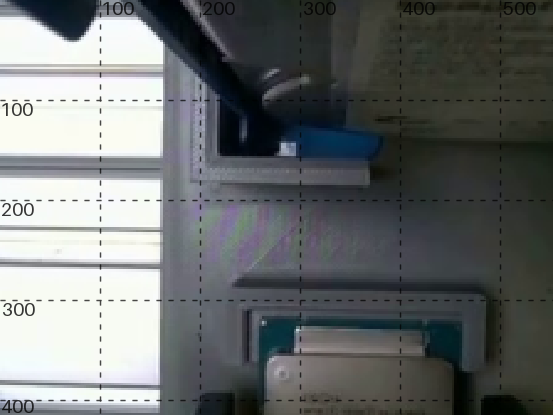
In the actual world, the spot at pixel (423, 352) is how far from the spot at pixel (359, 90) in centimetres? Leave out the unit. 7.9
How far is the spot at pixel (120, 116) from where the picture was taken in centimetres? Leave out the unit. 17.0
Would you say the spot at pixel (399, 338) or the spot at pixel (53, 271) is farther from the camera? spot at pixel (53, 271)
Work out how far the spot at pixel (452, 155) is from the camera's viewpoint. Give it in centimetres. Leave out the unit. 15.8
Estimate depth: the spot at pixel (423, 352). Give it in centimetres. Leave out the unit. 14.8
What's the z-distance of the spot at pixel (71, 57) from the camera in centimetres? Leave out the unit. 17.1
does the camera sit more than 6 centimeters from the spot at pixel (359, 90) yep
